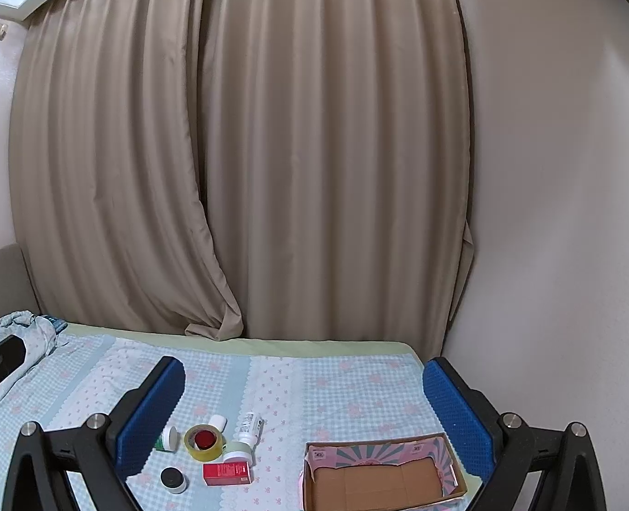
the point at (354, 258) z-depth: 102.3 centimeters
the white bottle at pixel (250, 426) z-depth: 59.1 centimeters
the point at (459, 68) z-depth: 74.4 centimeters
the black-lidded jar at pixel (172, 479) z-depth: 40.9 centimeters
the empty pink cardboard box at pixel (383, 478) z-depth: 47.4 centimeters
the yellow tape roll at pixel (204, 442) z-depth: 53.2 centimeters
